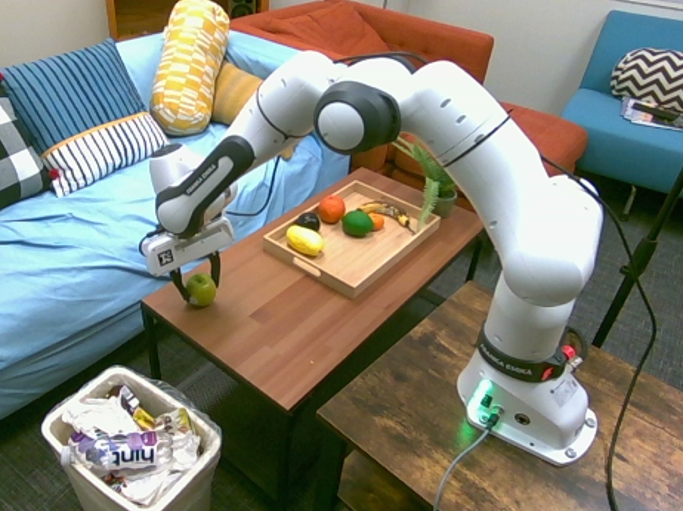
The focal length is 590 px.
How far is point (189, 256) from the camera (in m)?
1.255
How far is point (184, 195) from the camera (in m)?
1.033
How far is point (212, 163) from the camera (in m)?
0.982
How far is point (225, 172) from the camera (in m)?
0.979
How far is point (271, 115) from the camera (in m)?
0.938
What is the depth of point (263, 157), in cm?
97.1
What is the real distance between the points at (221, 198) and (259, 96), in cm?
23.4
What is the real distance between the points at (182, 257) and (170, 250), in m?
0.033
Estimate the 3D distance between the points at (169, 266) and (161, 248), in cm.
4.6
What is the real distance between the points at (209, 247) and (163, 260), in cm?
10.6
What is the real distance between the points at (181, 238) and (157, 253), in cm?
5.7
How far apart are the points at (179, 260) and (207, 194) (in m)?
0.276
